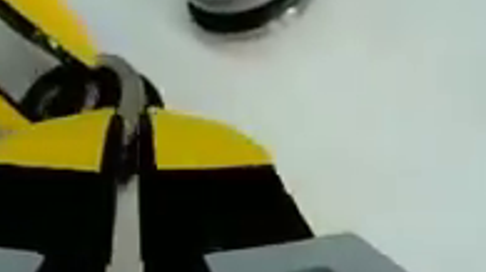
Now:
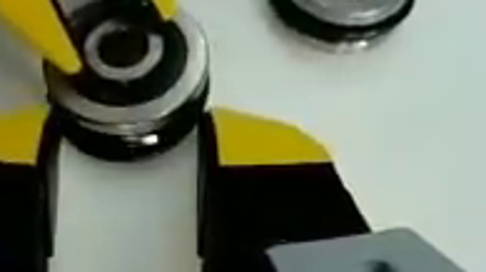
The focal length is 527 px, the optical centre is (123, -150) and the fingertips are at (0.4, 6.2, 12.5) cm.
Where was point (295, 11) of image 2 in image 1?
[208, 15]
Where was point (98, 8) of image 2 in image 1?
[42, 82]
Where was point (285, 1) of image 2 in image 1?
[197, 11]
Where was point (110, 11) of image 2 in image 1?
[52, 80]
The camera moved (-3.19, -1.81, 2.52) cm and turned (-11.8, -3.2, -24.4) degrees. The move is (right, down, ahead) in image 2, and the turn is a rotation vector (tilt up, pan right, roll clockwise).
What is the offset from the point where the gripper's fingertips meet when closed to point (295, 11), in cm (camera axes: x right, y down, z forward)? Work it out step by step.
In image 1: (208, 15)
Lens distortion: too large to triangulate
Estimated depth ~ 13.7 cm
Right of the camera ~ 4.8 cm
Down from the camera ~ 4.5 cm
From the fingertips = (right, down, depth) - fingertips = (4.8, 4.5, 13.7) - (0.4, 6.2, 12.5) = (4.4, -1.7, 1.2) cm
If I closed now, would that point be between the fingertips? maybe
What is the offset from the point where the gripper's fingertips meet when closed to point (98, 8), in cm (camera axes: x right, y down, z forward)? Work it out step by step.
In image 1: (42, 82)
Lens distortion: too large to triangulate
Estimated depth ~ 13.4 cm
Right of the camera ~ -0.7 cm
Down from the camera ~ 4.2 cm
From the fingertips = (right, down, depth) - fingertips = (-0.7, 4.2, 13.4) - (0.4, 6.2, 12.5) = (-1.1, -2.0, 0.9) cm
If I closed now, would that point be between the fingertips? no
